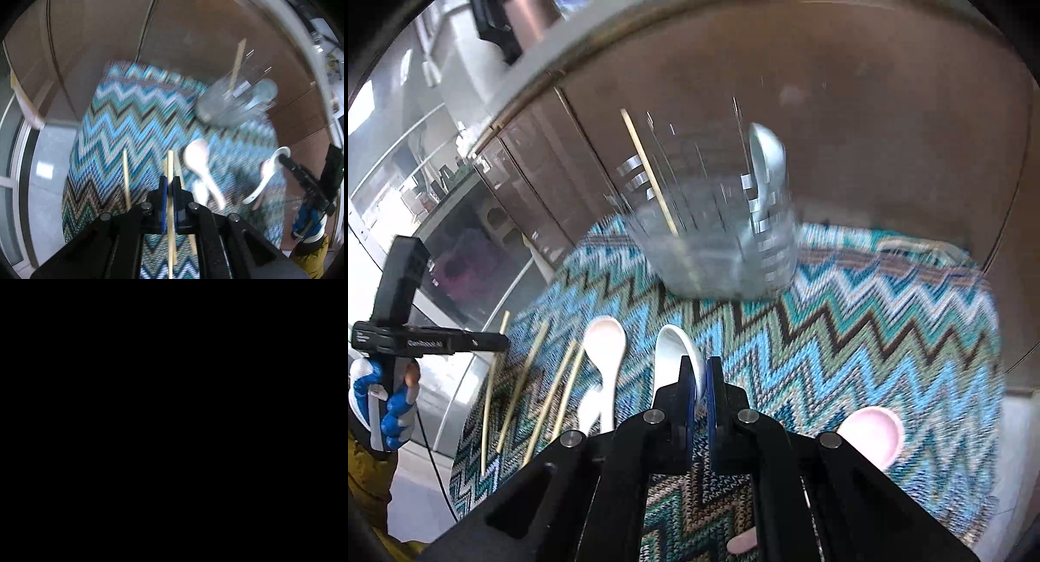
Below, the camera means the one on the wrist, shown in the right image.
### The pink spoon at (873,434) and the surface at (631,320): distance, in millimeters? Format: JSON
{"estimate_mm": 255}

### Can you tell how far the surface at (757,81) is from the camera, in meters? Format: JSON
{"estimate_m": 0.185}

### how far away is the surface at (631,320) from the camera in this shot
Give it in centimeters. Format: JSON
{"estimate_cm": 28.7}

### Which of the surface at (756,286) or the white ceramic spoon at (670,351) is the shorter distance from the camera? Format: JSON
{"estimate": "white ceramic spoon at (670,351)"}

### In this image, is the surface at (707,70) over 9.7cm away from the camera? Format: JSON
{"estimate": true}

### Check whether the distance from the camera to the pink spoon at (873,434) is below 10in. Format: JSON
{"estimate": true}

